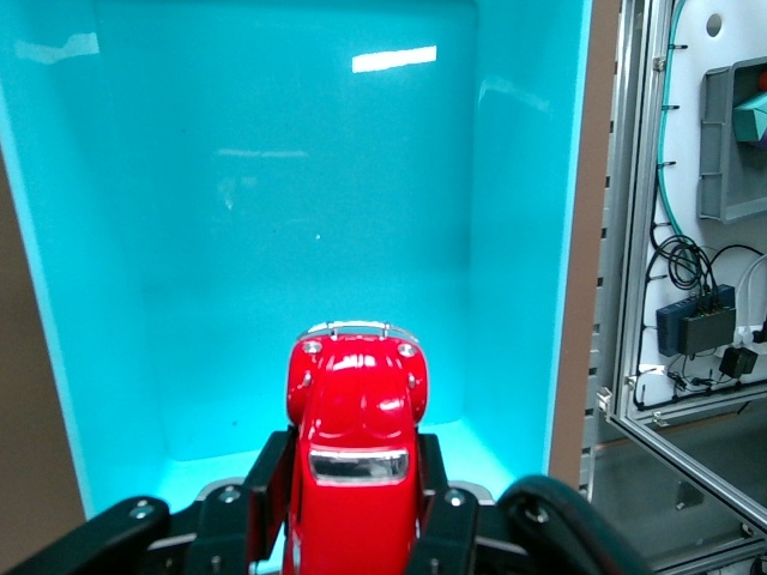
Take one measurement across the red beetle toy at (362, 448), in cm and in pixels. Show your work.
True span ≈ 3.5 cm
Opposite edges: (297, 447), (416, 450)
Span in pixels = √((416 - 297)² + (450 - 447)²) = 119 px
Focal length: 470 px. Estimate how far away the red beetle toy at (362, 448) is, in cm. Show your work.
Depth = focal length · true span / span in pixels = 470 · 3.5 / 119 = 13.8 cm
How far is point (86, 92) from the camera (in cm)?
22.5
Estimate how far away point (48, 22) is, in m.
0.20
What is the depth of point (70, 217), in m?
0.20
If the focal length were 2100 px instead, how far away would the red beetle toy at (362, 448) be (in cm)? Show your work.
Depth = focal length · true span / span in pixels = 2100 · 3.5 / 119 = 61.8 cm
